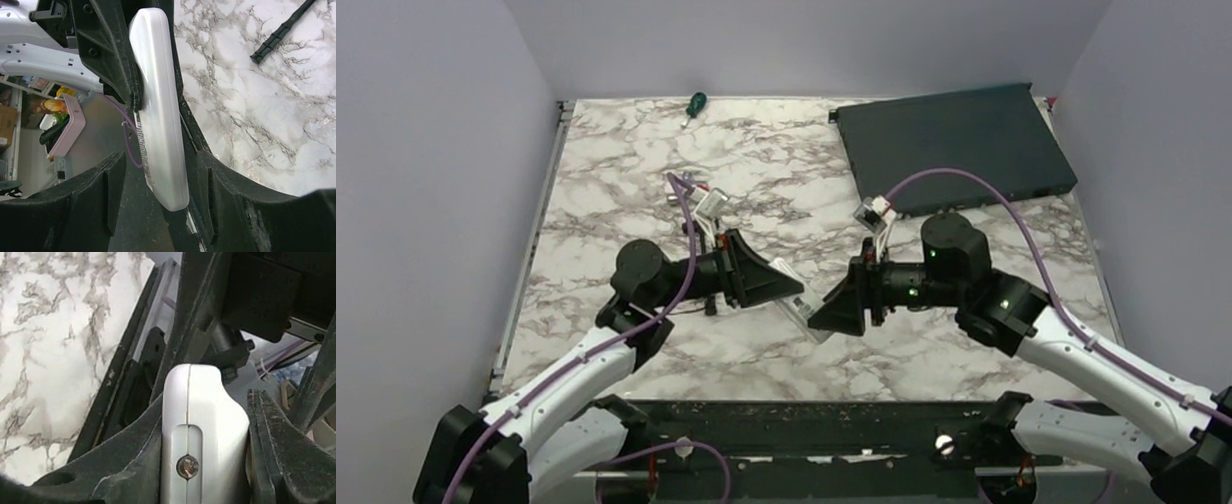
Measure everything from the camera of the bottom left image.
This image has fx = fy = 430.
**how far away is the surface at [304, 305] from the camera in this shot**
Approx. 20.6 cm

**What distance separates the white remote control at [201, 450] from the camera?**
Approx. 9.2 cm

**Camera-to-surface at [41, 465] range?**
Approx. 41.8 cm

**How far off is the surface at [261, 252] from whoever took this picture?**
Approx. 20.1 cm

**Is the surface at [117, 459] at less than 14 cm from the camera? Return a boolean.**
True

